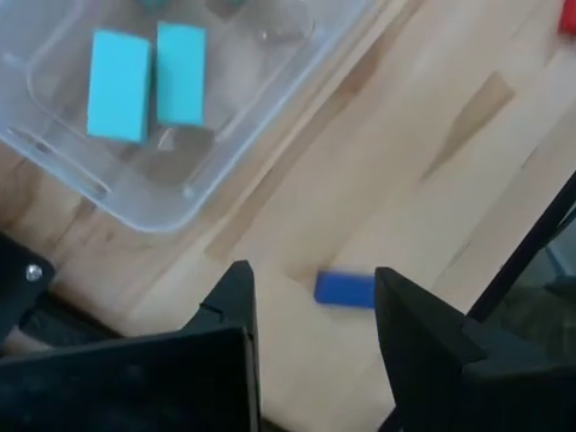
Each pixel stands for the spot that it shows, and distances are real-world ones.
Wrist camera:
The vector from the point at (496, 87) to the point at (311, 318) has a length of 25.0 centimeters.
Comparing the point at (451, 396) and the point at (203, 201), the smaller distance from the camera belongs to the point at (451, 396).
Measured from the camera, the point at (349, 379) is 33.8 centimeters away.
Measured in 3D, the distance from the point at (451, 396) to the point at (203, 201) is 24.6 centimeters.
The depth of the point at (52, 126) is 25.8 centimeters.
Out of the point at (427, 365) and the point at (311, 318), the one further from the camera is the point at (311, 318).
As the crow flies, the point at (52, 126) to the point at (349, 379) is 29.9 centimeters.
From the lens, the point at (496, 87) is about 31.8 centimeters away.
